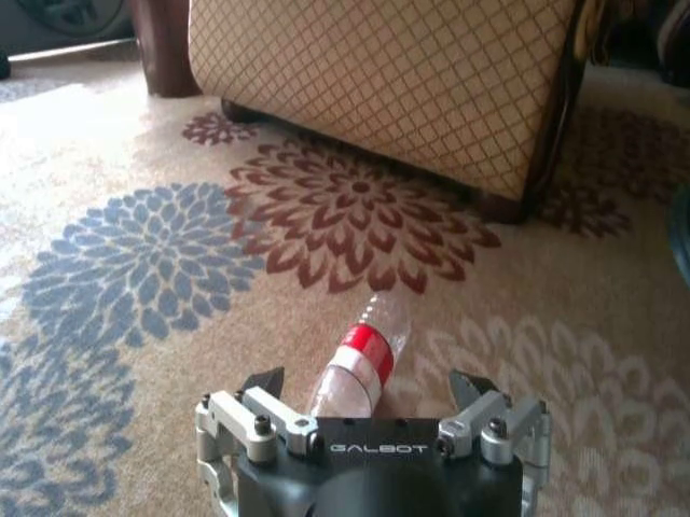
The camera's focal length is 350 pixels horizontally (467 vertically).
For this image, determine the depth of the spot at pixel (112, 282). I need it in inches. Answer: about 21.0 in
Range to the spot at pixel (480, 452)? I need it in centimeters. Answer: about 12.0 cm
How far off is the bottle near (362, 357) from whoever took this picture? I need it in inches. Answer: about 14.8 in
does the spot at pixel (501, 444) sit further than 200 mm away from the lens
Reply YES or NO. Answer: NO
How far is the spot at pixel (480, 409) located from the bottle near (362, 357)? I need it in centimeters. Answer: about 24.4 cm
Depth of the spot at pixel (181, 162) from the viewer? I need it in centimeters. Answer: about 80.8 cm
